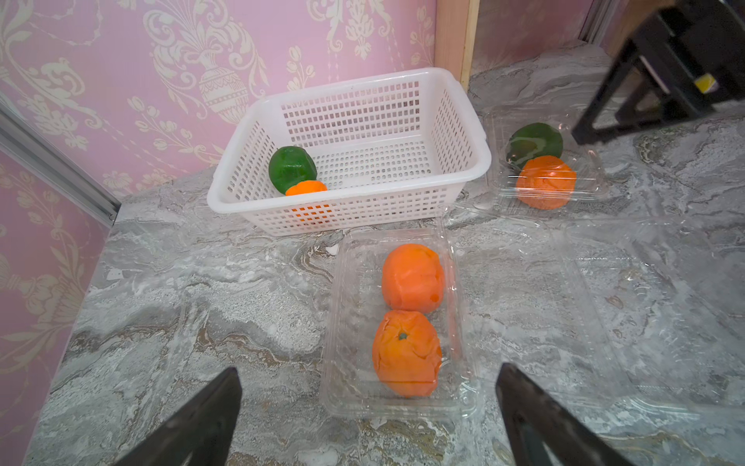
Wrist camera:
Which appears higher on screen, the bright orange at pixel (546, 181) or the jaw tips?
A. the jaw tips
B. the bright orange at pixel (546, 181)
B
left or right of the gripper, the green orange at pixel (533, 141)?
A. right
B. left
A
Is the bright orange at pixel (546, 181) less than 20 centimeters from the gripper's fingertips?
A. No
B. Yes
A
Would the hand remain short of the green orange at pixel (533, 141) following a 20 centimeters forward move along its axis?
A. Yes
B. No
A
